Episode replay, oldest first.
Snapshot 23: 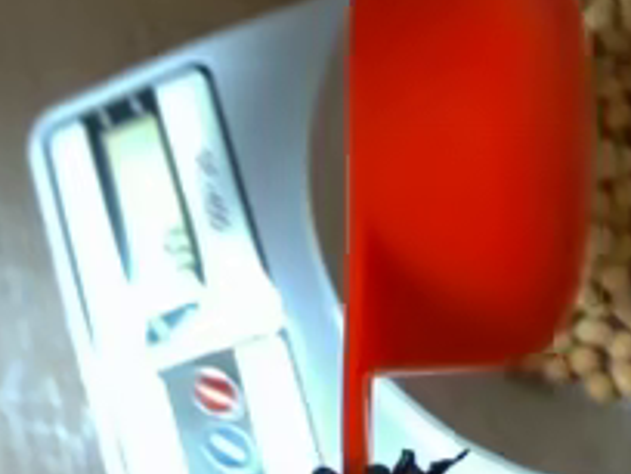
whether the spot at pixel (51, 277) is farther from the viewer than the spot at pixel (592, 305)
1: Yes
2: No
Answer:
1
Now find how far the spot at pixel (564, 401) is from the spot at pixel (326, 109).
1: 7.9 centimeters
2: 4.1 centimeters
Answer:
1
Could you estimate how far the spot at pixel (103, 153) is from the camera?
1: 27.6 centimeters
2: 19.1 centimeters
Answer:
1
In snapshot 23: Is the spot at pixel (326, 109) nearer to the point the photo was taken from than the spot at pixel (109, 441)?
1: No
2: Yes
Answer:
2
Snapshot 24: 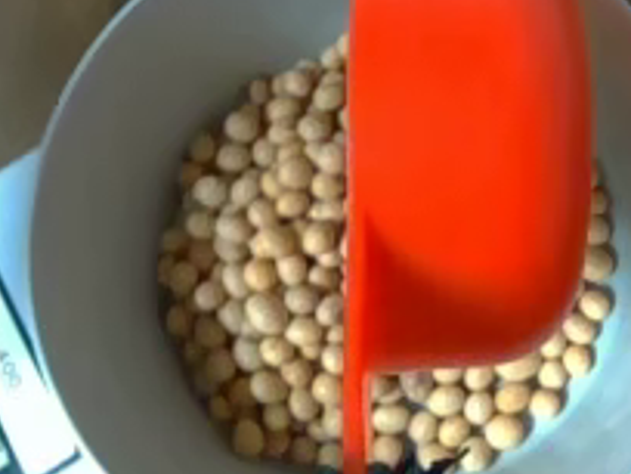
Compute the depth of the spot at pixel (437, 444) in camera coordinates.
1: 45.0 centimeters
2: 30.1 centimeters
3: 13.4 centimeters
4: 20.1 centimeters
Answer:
4
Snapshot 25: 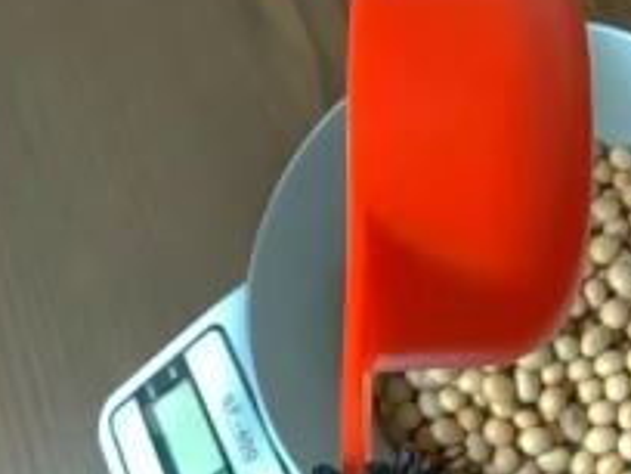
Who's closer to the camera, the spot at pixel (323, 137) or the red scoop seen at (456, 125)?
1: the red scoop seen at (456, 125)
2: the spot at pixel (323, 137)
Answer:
1
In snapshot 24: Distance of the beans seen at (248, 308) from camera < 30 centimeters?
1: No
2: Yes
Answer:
2
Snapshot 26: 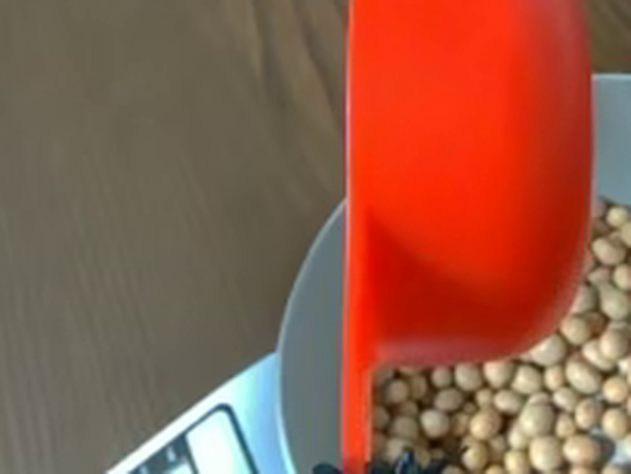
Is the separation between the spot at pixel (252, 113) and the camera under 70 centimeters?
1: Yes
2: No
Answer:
1
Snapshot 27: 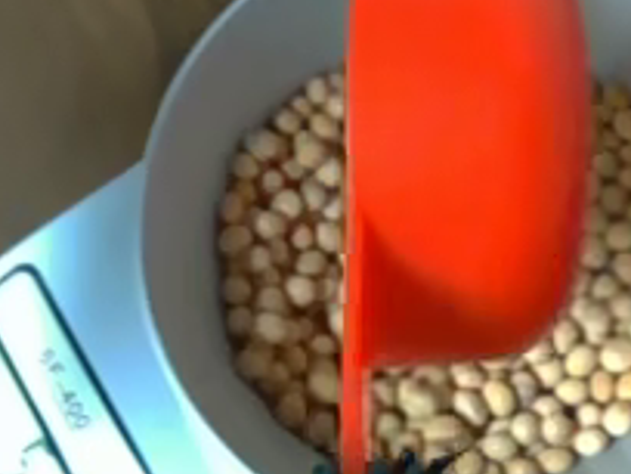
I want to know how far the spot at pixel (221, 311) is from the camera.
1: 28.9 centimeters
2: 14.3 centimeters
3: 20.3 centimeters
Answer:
3
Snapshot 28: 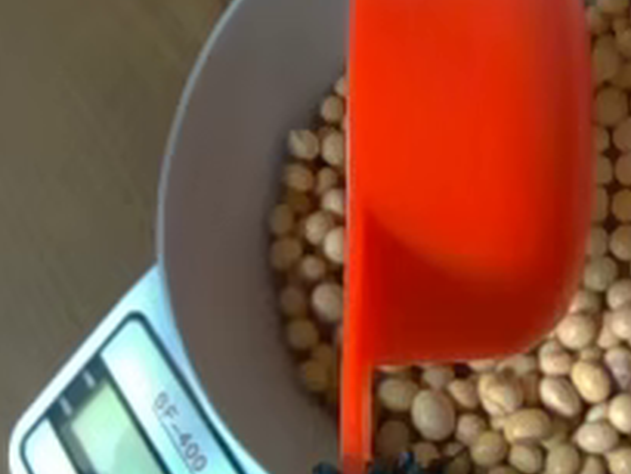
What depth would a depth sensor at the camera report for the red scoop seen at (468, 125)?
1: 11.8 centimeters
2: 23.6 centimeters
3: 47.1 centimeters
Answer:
1
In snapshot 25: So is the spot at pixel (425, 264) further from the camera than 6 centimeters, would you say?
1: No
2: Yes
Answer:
2
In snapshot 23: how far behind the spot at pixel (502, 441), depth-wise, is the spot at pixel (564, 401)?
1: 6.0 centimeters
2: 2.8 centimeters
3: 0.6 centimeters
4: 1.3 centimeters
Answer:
2
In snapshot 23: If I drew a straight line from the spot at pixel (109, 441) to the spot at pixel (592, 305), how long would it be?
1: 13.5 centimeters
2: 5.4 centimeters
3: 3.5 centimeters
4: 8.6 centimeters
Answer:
1
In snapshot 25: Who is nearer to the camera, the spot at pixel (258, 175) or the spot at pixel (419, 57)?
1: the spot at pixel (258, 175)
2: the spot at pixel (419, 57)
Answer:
2
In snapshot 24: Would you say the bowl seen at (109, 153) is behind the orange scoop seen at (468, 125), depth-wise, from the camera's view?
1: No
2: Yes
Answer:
2
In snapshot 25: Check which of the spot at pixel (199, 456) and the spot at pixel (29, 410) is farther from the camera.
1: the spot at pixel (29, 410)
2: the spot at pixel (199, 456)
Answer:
1
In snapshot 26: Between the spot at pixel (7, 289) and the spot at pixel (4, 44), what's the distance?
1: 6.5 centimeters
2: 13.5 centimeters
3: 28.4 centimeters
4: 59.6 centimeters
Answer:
2
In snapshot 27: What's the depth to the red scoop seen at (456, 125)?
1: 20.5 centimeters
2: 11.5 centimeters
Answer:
2
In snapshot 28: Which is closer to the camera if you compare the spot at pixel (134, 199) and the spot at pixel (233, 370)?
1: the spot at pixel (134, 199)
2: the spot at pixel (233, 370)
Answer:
2
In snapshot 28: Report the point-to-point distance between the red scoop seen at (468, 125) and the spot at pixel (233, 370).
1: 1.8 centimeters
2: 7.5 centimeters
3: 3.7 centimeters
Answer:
2
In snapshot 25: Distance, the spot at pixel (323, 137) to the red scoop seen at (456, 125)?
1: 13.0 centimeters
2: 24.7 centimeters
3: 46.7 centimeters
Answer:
1
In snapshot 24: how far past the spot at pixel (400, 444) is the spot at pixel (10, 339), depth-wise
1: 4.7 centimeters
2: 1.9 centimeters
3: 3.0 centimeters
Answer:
1
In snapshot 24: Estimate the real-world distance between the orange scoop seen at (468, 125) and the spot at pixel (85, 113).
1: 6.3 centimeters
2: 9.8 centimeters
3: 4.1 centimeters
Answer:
2
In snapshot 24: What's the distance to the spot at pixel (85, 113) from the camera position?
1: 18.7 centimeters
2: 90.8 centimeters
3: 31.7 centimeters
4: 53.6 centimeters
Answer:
1
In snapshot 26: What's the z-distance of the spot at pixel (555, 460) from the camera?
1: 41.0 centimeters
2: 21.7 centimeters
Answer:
2
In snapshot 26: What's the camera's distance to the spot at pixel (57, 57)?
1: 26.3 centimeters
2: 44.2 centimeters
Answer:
2
